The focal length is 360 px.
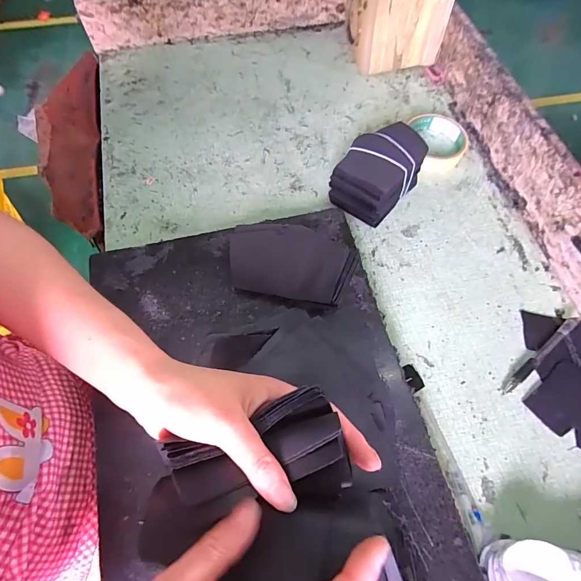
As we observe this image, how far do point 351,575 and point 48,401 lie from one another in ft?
0.99

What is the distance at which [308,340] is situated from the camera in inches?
12.82

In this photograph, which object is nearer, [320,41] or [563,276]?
[563,276]

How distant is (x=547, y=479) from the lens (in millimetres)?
339

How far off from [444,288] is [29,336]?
0.41 meters

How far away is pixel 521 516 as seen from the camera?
1.054ft

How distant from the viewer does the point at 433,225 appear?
1.556 ft

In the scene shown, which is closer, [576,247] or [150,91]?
[576,247]

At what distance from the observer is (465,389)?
0.38 meters

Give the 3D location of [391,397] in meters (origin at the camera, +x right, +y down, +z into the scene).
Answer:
(0.093, 0.101, 0.330)

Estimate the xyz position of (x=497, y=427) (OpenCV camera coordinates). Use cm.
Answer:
(20.8, 13.9, 36.0)

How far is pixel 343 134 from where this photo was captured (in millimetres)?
541

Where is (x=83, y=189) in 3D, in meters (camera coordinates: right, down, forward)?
(-0.278, -0.133, 0.481)

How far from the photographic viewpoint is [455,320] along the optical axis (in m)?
0.41

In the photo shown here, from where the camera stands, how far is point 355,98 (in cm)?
57.7

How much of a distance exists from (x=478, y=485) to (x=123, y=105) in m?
0.67

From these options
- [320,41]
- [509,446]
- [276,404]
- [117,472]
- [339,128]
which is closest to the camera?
[276,404]

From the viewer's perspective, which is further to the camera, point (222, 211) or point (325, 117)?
point (325, 117)

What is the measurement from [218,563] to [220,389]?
88 mm

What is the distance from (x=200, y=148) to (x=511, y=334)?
46.1 cm

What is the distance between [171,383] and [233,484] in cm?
7.1

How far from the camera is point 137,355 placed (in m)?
0.22

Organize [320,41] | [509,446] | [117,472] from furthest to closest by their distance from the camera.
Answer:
[320,41] > [509,446] > [117,472]
